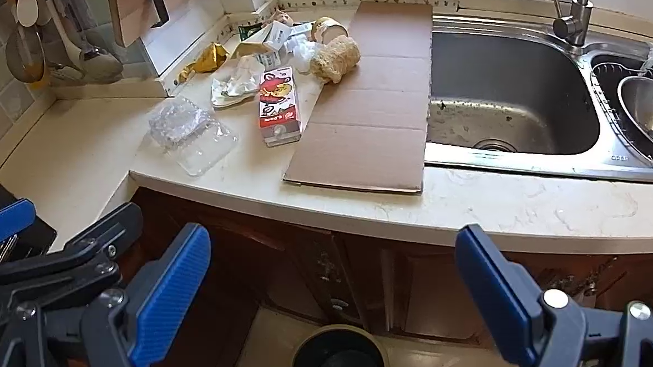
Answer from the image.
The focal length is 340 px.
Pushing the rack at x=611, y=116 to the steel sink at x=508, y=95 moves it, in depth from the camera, farther
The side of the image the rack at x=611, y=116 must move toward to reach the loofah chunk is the left.
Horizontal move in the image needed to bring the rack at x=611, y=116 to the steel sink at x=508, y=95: left.
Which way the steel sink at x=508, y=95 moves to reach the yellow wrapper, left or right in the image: left.
